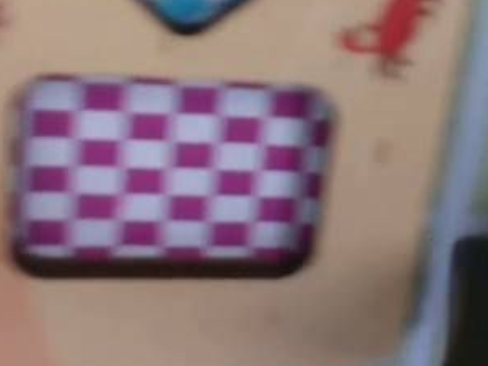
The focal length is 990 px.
**Is more or less of the purple-checked rectangle found on the photo's left half than on its right half?**
more

**With x growing to the right, is centre_x minus the purple-checked rectangle's x less than zero?**
no

